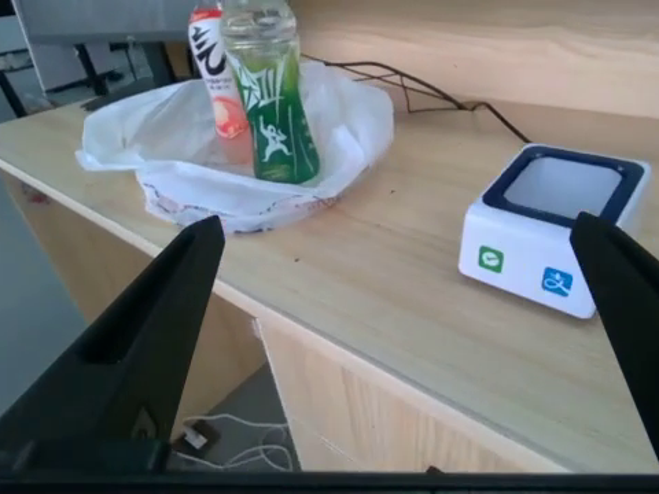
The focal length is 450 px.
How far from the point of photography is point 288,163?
1.505ft

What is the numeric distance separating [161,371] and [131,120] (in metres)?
0.551

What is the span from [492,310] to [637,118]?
41.7 cm

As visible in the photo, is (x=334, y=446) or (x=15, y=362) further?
(x=15, y=362)

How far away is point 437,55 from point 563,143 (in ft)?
0.891

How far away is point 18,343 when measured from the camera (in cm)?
179.8

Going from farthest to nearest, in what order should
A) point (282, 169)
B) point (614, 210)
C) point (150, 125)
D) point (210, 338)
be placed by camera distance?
point (210, 338), point (150, 125), point (282, 169), point (614, 210)

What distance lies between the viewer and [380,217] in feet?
1.393

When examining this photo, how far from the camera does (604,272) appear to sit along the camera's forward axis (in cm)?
9.7

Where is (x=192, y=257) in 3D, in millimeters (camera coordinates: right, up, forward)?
(-31, -2, 105)

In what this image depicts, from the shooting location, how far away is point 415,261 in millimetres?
363

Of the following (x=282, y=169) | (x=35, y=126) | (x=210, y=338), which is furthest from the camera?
(x=210, y=338)

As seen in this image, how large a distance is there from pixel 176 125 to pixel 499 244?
45.3cm

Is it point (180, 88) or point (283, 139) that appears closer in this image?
point (283, 139)

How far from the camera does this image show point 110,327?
84 millimetres

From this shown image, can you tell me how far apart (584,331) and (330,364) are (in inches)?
6.89

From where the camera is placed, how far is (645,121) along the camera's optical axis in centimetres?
52.9

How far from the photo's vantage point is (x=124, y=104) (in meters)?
0.566

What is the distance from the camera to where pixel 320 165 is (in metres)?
0.482

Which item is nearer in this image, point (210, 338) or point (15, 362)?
point (210, 338)

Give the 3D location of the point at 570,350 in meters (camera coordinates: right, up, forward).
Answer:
(0.151, -0.065, 0.268)

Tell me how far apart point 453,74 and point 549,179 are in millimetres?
426

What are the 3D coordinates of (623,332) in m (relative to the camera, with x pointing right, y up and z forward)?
(0.062, -0.018, 0.089)
